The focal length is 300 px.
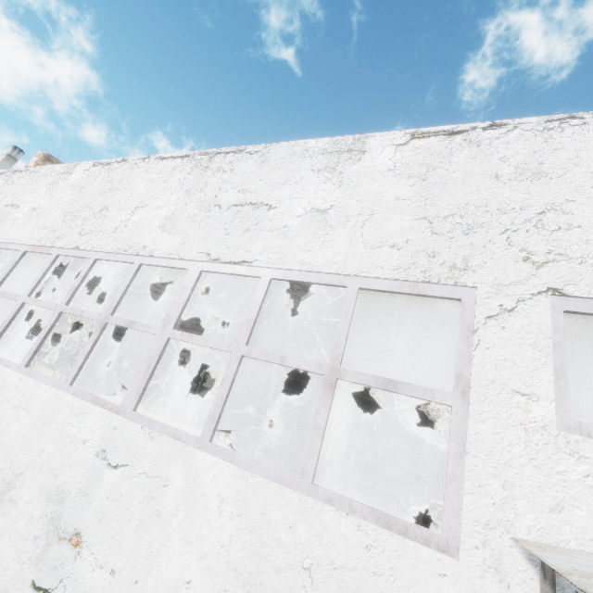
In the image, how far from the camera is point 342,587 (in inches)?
97.7

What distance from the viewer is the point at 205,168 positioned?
615 centimetres

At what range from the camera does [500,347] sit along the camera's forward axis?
9.65 feet

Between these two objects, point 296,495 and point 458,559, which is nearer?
point 458,559

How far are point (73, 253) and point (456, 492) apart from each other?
758 cm

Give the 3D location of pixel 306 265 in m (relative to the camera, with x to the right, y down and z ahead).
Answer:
(0.14, -0.44, 4.16)

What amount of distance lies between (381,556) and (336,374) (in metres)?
1.58

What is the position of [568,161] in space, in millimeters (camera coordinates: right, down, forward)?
(3353, -1662, 3656)

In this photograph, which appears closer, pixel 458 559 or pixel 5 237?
pixel 458 559

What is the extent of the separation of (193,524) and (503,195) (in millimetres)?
5189

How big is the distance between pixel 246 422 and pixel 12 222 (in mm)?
8811

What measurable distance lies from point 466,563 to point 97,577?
3.61m

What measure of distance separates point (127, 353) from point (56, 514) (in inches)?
503

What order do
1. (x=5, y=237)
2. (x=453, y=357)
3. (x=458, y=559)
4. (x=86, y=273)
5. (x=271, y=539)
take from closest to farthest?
(x=458, y=559), (x=271, y=539), (x=86, y=273), (x=5, y=237), (x=453, y=357)

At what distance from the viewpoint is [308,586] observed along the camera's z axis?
2.55 metres

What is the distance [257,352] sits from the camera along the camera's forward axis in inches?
150

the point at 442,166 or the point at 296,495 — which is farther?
the point at 442,166

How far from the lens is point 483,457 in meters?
2.59

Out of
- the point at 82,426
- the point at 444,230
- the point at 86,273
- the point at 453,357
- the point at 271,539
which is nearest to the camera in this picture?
the point at 271,539

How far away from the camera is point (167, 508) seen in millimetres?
3219

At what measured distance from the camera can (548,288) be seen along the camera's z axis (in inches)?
120

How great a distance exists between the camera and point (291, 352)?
17703 millimetres

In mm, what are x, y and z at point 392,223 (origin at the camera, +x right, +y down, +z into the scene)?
(1306, -991, 4039)
